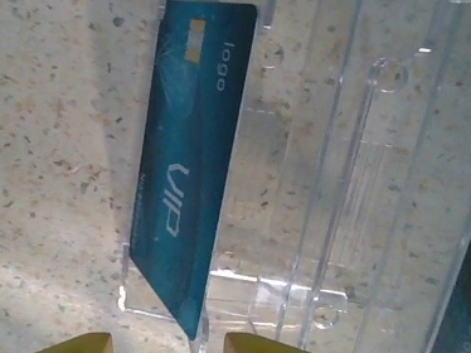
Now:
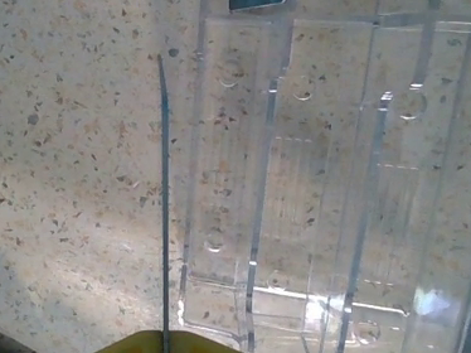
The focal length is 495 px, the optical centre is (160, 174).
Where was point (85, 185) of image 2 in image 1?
[17, 171]
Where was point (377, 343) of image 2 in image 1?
[331, 327]
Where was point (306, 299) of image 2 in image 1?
[257, 282]
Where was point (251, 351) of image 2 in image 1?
[202, 342]
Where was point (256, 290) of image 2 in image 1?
[208, 276]
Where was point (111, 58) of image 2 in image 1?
[47, 26]
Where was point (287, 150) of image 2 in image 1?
[242, 130]
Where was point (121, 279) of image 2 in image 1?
[60, 274]
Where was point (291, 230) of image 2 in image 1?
[245, 214]
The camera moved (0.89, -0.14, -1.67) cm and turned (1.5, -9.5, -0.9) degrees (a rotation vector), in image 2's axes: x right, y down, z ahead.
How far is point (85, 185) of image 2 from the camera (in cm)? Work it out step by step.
In image 1: (17, 171)
Lens distortion: small
With the camera's turn undone = (17, 171) rotated by (-1.5, 9.5, 0.9) degrees = (103, 182)
Shift in x = 103 - 85 = 18 px
Pixels from centre = 103 - 160 = -57 px
Depth = (focal length * move right - pixels from centre * move ahead) / shift = (495 * 0.89 - (-57) * (-1.67)) / 18 = (440.55 - 95.19) / 18 = 345.36 / 18 = 19.2 cm
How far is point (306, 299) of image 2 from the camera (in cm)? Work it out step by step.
In image 1: (257, 282)
Lens distortion: small
With the camera's turn undone = (257, 282) rotated by (-1.5, 9.5, 0.9) degrees = (345, 304)
Shift in x = 345 - 306 = 39 px
Pixels from centre = 345 - 160 = 185 px
Depth = (focal length * move right - pixels from centre * move ahead) / shift = (495 * 0.89 - 185 * (-1.67)) / 39 = (440.55 - (-308.95)) / 39 = 749.5 / 39 = 19.2 cm
